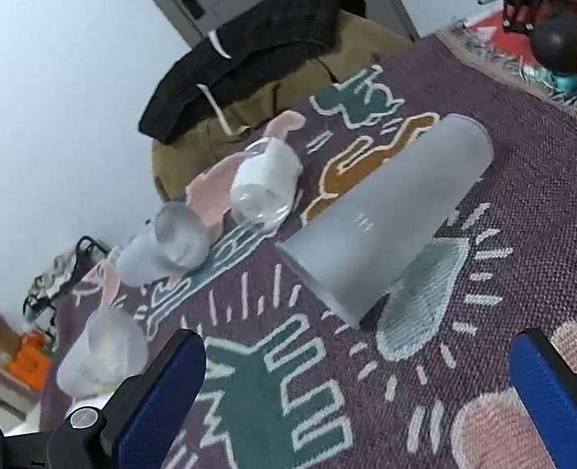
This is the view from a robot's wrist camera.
Q1. ok so point (413, 7) and point (188, 102), which one is further away from the camera in this shot
Reply in plain English.
A1. It's point (413, 7).

Q2. From where this photo was taken, how far away is point (172, 87) in centimeters? Reply in plain English.
A2. 75.9 centimetres.

Q3. Guess how far point (85, 340) is from the lens. Give it in centimeters. Reply in plain English.
A3. The camera is 40.2 centimetres from point (85, 340).

